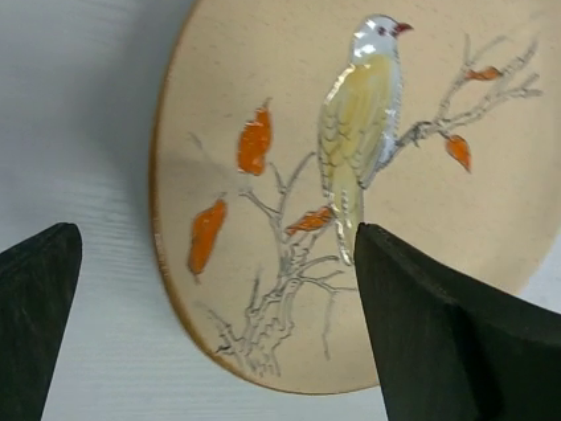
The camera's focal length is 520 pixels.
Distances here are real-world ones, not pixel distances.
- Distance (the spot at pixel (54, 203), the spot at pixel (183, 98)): 6.9 centimeters
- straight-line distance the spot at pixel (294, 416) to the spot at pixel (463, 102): 17.7 centimeters
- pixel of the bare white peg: no bare white peg in this image
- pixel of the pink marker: not in the image
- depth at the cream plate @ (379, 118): 21.1 centimeters
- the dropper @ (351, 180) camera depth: not in view
